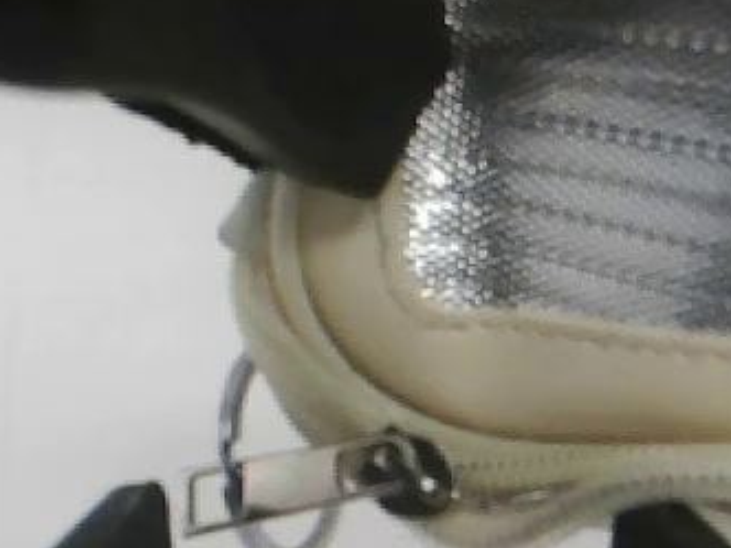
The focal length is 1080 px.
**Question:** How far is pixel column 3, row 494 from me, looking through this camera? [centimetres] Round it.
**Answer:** The camera is 33 centimetres from pixel column 3, row 494.

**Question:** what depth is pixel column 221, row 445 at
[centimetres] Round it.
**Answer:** Maybe 28 centimetres.

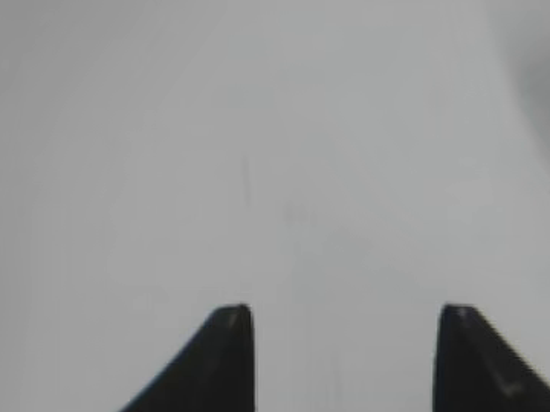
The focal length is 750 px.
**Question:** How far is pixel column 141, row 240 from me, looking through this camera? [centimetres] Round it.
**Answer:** The camera is 44 centimetres from pixel column 141, row 240.

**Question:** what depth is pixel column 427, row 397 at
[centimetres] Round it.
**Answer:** Maybe 37 centimetres.

